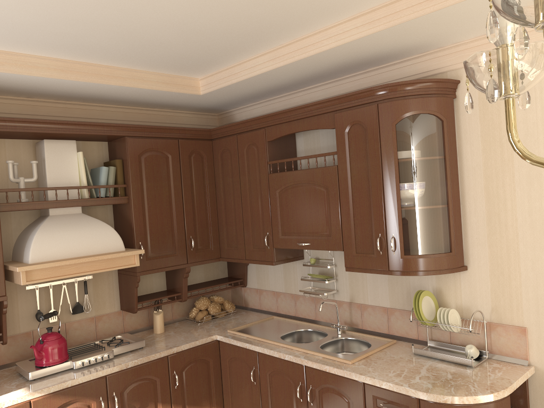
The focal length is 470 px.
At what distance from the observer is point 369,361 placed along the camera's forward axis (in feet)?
8.37

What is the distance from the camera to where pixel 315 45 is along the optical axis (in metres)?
2.48

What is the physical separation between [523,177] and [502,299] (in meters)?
0.63

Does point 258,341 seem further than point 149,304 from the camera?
No

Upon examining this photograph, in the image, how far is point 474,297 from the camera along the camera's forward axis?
8.32 ft

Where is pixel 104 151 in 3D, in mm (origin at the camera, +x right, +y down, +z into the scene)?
(-1197, -375, 3376)

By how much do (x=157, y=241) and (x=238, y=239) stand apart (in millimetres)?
585

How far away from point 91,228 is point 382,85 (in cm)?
195

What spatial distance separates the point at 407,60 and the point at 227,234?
69.8 inches

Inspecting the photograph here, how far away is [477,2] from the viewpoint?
76.4 inches

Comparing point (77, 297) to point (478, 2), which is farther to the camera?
point (77, 297)

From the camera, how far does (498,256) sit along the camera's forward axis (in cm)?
243

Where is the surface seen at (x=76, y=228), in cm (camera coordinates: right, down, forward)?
(-121, 15, 291)

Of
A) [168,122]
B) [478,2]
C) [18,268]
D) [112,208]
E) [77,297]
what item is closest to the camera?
[478,2]

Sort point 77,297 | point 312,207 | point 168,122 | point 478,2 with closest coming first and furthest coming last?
1. point 478,2
2. point 312,207
3. point 77,297
4. point 168,122

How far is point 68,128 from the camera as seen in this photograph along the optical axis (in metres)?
2.89

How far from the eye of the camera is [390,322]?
9.60 feet

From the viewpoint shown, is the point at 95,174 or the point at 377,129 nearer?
the point at 377,129

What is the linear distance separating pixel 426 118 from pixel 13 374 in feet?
9.03

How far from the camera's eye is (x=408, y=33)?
2.27 metres

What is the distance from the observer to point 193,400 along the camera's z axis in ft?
10.2

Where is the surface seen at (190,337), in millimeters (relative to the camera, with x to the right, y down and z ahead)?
(-564, 920, 3258)

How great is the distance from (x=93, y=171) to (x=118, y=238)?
0.53 metres
